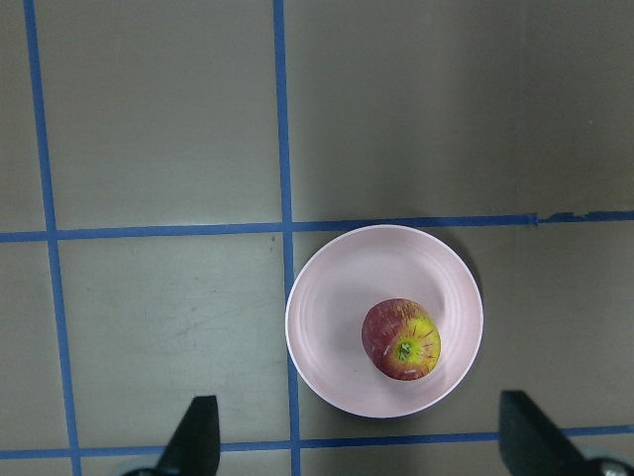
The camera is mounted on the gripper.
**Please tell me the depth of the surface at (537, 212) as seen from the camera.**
0.472 m

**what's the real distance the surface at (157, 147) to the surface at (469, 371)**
0.400 m

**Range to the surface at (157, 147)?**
0.455 m

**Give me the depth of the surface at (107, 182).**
0.458 m

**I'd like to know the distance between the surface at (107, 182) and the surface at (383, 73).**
0.295 m

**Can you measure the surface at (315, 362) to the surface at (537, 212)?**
0.277 m

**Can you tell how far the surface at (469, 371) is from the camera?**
0.493 m

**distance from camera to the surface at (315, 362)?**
0.476 m

